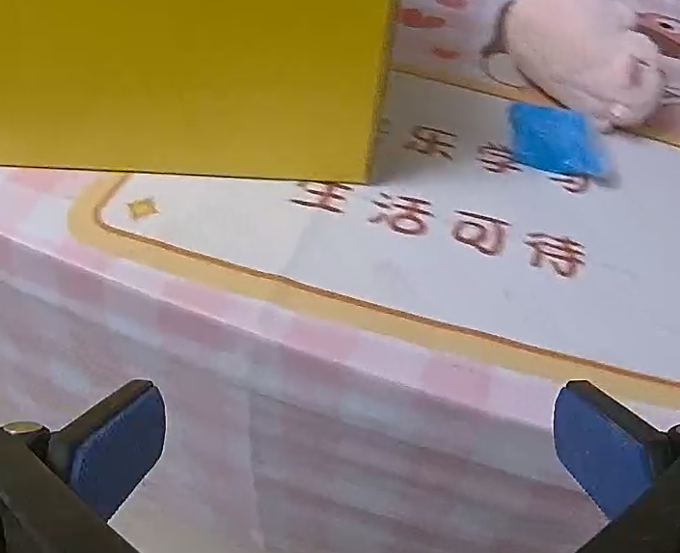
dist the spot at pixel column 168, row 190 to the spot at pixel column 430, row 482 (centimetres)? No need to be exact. ~18 centimetres.
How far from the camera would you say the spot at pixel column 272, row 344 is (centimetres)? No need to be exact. ~27 centimetres.
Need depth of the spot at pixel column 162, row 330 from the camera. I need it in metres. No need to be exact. ~0.29 metres.
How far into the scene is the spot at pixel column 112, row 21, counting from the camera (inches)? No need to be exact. ~11 inches.
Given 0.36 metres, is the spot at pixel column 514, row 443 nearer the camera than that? Yes.
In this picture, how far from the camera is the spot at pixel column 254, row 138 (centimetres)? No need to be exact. ~32 centimetres.
